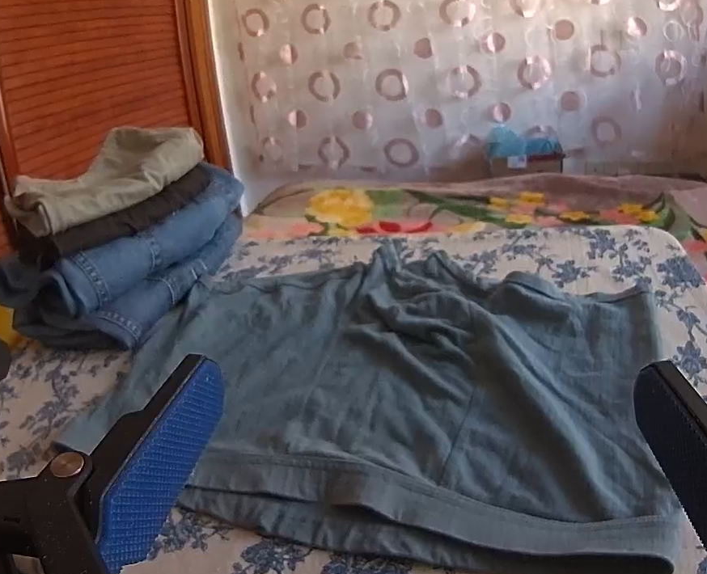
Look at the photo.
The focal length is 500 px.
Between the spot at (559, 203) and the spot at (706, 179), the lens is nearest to the spot at (559, 203).
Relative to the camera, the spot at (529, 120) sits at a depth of 1.98 metres.
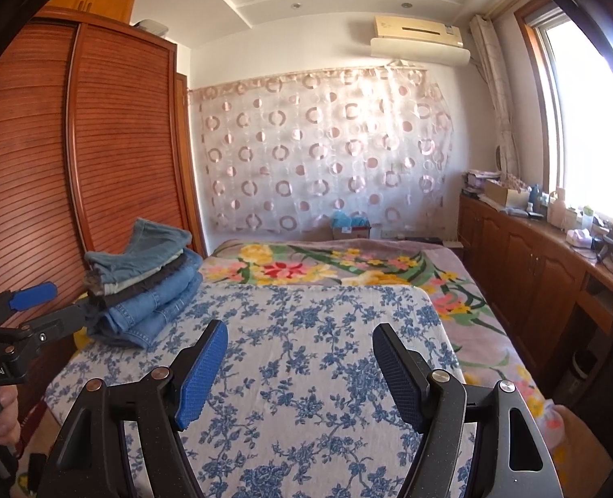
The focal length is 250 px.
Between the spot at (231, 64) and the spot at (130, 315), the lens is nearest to the spot at (130, 315).
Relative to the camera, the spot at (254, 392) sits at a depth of 0.29 metres.
